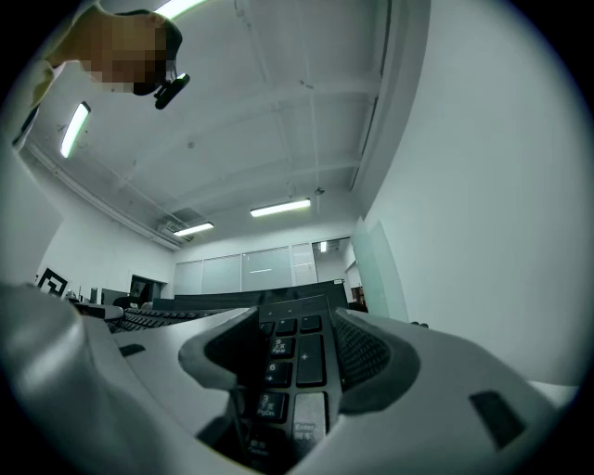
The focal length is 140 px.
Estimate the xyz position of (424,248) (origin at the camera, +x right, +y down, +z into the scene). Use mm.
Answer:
(1374, 85, 1159)

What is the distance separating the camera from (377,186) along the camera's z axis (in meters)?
2.27

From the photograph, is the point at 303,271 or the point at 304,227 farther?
the point at 304,227

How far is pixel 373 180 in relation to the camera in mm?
2368

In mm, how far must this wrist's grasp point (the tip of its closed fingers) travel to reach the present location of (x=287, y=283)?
2909

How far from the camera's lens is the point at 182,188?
2.63 m

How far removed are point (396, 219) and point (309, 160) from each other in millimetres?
1990

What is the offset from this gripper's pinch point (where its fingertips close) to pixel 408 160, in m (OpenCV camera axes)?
(1.246, -0.921, 1.032)

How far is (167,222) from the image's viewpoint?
10.162 ft

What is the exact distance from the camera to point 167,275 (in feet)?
10.79

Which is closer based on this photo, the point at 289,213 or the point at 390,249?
the point at 390,249

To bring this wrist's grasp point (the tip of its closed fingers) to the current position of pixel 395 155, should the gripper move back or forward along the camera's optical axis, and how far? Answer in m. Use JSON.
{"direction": "forward", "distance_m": 1.232}

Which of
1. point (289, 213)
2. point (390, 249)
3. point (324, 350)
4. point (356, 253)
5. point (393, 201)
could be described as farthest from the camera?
point (289, 213)

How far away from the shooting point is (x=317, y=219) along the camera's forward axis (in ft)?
10.96

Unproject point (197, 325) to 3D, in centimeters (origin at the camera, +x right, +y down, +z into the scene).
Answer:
(-5.1, 4.4, 5.8)

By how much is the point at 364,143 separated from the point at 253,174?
2291mm

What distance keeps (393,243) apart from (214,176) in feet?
11.62

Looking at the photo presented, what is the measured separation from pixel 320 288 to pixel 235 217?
3.81m

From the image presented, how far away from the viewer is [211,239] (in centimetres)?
358.5

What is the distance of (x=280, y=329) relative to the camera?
0.316 feet

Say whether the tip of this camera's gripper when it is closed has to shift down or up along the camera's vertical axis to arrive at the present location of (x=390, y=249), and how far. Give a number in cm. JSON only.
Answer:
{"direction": "down", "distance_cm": 8.6}

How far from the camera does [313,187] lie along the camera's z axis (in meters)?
3.28

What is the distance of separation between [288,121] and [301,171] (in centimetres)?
97.3

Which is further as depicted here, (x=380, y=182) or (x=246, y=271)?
(x=246, y=271)

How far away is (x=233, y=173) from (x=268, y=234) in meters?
1.60

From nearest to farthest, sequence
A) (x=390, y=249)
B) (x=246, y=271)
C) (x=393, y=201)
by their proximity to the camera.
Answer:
(x=393, y=201) < (x=390, y=249) < (x=246, y=271)

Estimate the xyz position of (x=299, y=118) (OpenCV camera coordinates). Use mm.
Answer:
(79, -1910, 1780)
